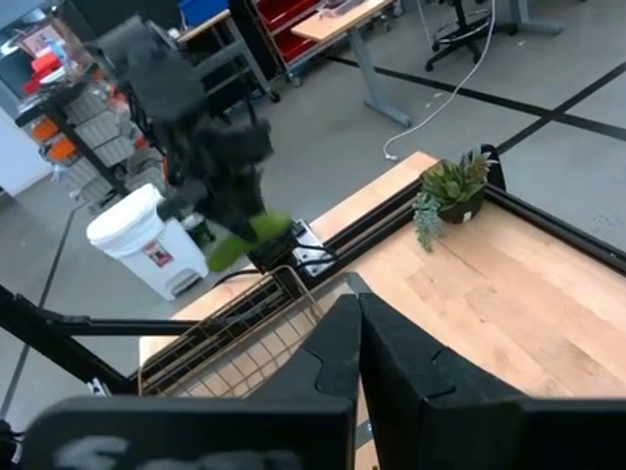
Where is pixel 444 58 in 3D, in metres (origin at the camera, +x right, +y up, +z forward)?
(1.015, 1.368, 3.249)

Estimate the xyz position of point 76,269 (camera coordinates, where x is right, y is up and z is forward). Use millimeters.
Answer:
(-1932, -282, 3419)

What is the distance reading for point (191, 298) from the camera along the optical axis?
244.3 cm

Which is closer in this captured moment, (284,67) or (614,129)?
(614,129)

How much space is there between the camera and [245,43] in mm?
3978

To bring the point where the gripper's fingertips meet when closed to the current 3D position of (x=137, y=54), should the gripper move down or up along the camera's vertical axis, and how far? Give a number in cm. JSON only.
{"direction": "up", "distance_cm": 18.8}

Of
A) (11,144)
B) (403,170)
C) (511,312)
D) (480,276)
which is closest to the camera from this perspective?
(511,312)

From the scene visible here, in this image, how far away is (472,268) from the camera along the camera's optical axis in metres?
0.64

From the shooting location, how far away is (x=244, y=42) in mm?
4017

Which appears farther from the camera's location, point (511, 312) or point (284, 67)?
point (284, 67)

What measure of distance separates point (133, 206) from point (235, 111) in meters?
2.40

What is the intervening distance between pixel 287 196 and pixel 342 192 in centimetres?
43.7

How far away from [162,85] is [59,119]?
2254mm

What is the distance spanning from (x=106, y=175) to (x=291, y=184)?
3.753ft

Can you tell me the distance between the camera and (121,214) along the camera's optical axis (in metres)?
2.20

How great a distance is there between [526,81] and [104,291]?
3.05m

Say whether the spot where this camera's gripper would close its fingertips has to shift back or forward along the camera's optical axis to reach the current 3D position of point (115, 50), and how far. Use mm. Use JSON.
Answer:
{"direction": "forward", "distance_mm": 331}

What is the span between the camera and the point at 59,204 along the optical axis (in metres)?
5.04

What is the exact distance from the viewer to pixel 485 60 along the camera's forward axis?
9.521 feet

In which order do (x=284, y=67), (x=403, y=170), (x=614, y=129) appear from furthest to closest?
(x=284, y=67), (x=614, y=129), (x=403, y=170)

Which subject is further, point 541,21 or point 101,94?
point 541,21

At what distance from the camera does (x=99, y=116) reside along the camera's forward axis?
92.78 inches

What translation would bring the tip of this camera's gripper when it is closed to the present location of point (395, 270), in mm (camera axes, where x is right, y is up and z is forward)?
(128, -41, 600)

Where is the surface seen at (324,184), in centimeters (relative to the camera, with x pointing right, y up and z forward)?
(7.0, 31.9, 268.9)

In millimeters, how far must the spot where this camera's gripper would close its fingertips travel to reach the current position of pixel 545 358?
484

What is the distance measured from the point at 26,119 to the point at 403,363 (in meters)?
2.62

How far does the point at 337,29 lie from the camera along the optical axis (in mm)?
2353
